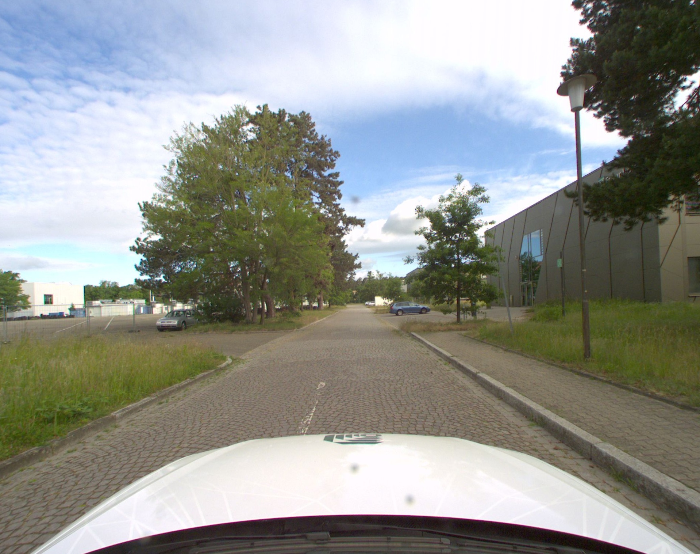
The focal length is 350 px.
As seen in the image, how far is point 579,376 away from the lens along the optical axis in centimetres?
608

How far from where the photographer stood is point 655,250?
2086 cm

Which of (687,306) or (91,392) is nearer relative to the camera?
(91,392)

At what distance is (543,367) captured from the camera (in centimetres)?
708

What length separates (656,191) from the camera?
896cm

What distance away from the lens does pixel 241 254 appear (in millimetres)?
21225

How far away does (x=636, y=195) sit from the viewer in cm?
992

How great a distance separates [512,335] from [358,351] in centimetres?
464

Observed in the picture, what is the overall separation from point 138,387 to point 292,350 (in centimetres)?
563

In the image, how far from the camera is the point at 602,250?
2534 cm

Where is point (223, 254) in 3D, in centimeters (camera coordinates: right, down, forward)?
(-840, -142, 2352)

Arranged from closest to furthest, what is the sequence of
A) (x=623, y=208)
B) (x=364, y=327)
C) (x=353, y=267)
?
(x=623, y=208) < (x=364, y=327) < (x=353, y=267)

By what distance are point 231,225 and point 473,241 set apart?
1377cm

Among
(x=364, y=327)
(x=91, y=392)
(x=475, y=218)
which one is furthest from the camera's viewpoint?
(x=364, y=327)

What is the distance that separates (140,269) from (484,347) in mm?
28826

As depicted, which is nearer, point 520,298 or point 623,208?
point 623,208

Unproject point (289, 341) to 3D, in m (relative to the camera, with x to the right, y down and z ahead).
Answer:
(-2.63, 2.74, 15.07)

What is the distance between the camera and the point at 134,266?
29036 millimetres

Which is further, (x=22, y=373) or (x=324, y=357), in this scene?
(x=324, y=357)

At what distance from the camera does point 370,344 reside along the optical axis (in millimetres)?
12726

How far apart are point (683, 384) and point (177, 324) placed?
24.8 meters

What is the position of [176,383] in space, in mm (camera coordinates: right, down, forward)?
(-3666, 2217, 7338)

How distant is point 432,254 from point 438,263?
6.70 feet
